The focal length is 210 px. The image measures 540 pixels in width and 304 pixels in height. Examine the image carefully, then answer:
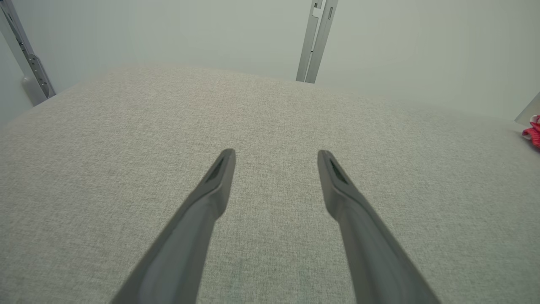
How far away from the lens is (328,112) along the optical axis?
0.338 m

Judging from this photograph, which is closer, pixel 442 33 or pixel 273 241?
pixel 273 241

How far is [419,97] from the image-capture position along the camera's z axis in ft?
2.669

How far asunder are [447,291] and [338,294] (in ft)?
0.308

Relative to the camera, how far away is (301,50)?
720 mm

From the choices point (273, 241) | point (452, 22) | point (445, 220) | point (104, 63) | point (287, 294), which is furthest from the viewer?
point (104, 63)

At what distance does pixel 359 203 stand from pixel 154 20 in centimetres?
83.9

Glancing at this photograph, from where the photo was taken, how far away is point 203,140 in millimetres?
247

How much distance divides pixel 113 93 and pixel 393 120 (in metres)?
0.455

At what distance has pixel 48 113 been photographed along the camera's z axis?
262 mm

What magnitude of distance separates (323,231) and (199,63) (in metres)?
0.743

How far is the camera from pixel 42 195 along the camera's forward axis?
0.171m

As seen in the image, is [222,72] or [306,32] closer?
[222,72]

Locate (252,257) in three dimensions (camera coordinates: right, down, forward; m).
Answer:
(-0.013, 0.089, 0.161)

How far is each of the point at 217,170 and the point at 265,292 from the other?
0.113m

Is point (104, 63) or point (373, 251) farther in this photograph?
point (104, 63)

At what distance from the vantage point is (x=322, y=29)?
2.221 ft

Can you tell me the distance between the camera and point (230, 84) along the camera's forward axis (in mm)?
380

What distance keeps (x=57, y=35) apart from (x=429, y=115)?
3.790 ft

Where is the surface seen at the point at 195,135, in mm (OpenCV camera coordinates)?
(-90, -11, 251)

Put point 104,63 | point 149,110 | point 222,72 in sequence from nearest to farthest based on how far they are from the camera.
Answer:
1. point 149,110
2. point 222,72
3. point 104,63

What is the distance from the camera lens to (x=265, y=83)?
0.403 meters

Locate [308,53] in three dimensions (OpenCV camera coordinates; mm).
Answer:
(139, -324, 727)
